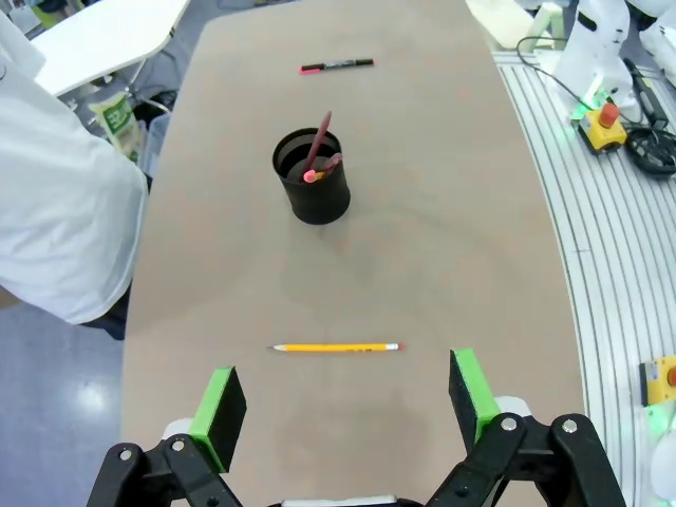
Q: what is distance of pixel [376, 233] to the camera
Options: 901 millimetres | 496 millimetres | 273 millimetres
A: 496 millimetres
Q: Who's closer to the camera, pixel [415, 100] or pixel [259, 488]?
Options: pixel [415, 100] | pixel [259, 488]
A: pixel [259, 488]
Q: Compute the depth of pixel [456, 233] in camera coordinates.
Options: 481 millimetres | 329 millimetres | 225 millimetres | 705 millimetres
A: 481 millimetres
